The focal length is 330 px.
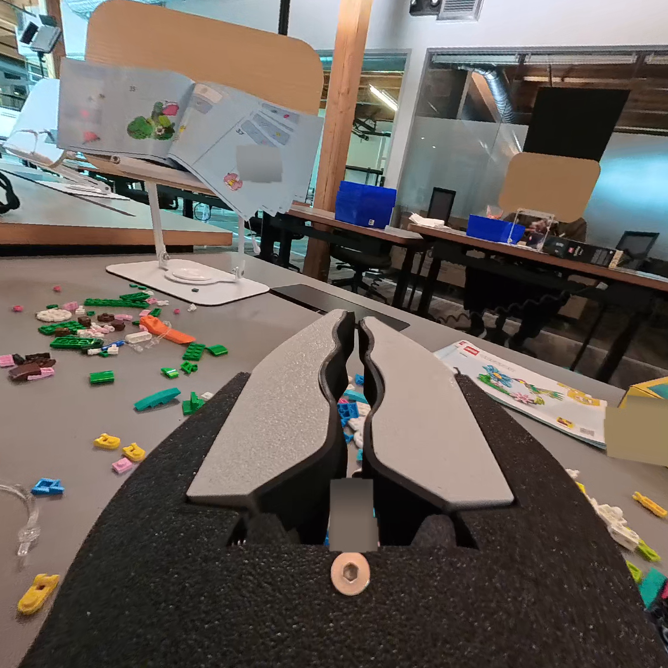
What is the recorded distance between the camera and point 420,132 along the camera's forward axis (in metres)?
3.693

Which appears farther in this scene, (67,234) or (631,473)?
(67,234)

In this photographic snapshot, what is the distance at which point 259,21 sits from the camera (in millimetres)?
3795

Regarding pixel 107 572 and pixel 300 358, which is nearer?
pixel 107 572

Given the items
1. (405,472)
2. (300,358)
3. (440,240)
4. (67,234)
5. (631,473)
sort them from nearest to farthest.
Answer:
(405,472), (300,358), (631,473), (67,234), (440,240)

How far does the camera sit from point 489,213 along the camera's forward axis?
199.5 centimetres

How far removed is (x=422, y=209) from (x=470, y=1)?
1816mm

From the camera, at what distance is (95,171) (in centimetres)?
275.7

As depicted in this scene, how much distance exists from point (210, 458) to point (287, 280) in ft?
2.148

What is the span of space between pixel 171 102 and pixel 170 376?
0.418 m

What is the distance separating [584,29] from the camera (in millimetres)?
2723

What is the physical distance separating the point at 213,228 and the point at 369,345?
2.819 ft

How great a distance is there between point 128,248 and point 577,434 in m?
0.806

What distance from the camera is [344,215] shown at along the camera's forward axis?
6.494 ft

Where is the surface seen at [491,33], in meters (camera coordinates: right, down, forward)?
(1.474, -2.789, 3.088)

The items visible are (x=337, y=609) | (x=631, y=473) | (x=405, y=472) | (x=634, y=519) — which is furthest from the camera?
(x=631, y=473)

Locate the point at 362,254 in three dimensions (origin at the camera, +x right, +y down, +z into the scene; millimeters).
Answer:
(262, -699, 2950)

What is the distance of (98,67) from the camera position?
515mm

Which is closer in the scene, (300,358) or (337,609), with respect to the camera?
(337,609)

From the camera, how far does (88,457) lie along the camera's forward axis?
0.223 metres

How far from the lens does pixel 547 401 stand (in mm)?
389

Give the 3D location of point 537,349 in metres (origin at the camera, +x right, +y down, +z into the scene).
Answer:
(1.770, 0.139, 2.770)

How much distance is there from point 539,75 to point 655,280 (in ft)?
10.007
